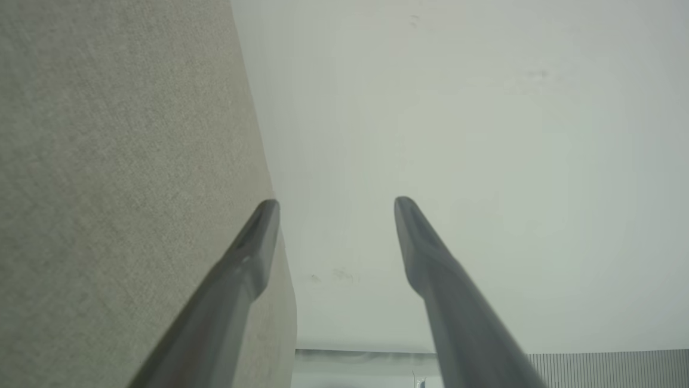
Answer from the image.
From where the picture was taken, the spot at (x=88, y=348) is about 5.7 inches away.
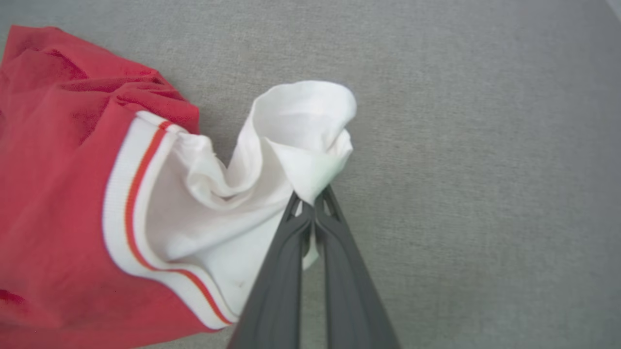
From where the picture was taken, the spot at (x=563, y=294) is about 5.9 inches away.
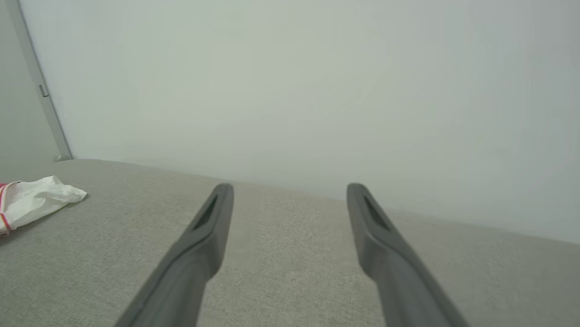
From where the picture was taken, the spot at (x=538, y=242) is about 15.3 inches away.
